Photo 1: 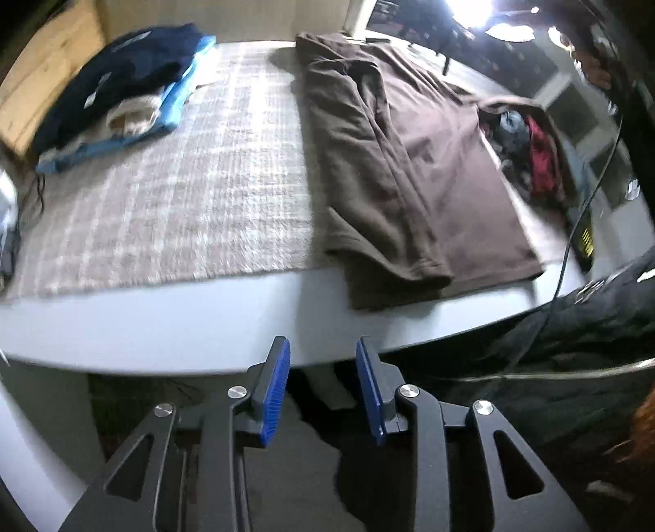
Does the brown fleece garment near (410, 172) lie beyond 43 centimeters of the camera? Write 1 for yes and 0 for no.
0
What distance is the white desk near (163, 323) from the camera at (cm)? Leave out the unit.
16.2
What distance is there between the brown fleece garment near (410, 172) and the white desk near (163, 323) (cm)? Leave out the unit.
27.7
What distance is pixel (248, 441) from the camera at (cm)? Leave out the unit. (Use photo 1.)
6.2
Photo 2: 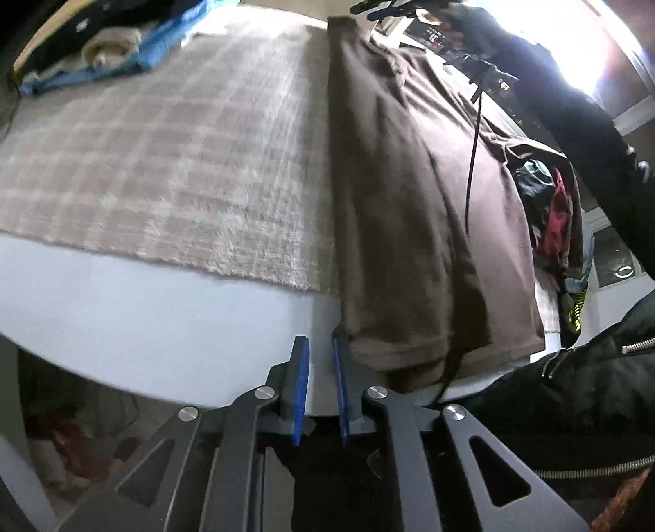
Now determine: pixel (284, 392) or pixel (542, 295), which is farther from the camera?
pixel (542, 295)
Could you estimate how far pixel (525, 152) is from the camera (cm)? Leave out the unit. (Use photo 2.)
31.3
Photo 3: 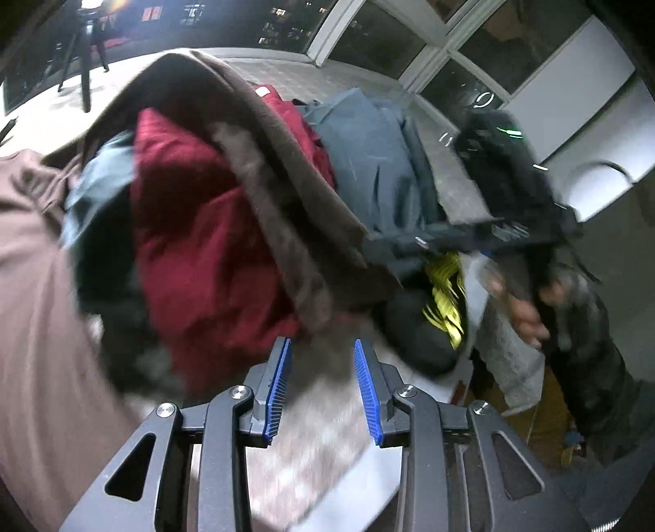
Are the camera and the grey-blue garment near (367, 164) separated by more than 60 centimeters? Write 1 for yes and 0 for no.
0
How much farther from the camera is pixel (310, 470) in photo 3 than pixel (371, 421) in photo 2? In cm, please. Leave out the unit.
7.9
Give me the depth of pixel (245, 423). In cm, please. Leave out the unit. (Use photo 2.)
6.2
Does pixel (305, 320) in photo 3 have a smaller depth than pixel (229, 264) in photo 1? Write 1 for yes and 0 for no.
1
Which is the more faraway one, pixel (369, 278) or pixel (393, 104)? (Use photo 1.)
pixel (393, 104)
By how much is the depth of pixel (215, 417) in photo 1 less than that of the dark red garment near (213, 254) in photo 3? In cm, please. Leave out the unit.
6.3
